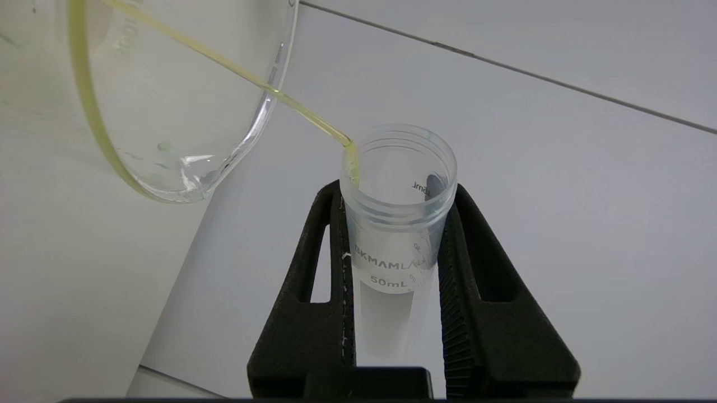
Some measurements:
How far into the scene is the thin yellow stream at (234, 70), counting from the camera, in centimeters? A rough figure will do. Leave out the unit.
30
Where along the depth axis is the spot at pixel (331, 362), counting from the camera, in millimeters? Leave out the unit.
95
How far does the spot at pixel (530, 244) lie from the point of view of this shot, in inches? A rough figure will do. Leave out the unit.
14
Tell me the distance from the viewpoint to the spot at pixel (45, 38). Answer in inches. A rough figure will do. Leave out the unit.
6
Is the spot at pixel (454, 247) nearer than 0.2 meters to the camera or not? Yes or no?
Yes.
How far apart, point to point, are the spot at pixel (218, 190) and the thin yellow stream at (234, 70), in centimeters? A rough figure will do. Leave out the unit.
12
